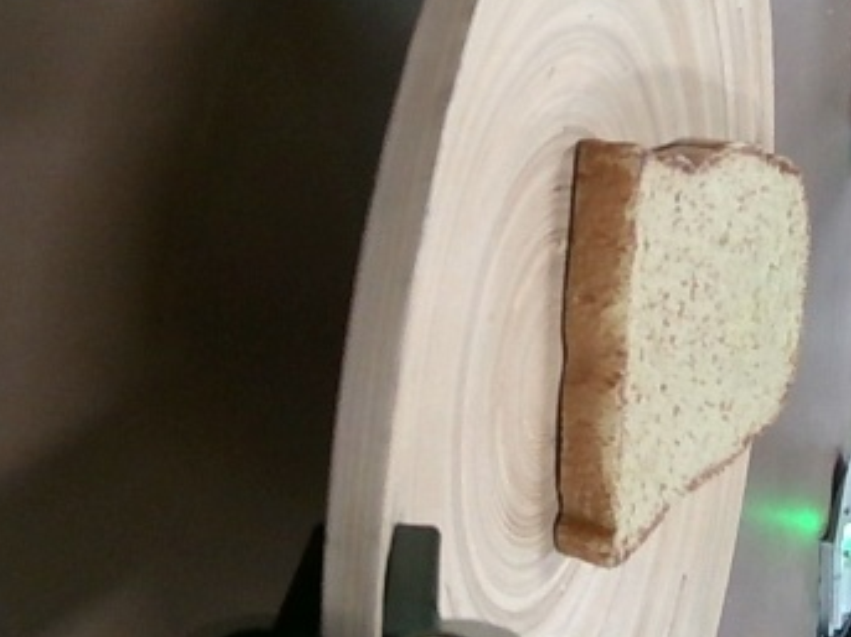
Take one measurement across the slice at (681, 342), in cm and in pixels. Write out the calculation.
Actual size ~ 10.6 cm
Endpoints: (672, 506), (694, 142)
Apparent size = sqrt((694 - 672)**2 + (506 - 142)**2) = 365 px
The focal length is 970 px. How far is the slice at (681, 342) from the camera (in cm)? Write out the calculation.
Depth = focal length * actual size / apparent size = 970 * 10.6 / 365 = 28.2 cm
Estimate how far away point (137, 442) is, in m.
0.18
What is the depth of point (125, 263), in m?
0.18
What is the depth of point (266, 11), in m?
0.21
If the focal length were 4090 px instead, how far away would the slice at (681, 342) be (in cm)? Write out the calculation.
Depth = focal length * actual size / apparent size = 4090 * 10.6 / 365 = 118.8 cm
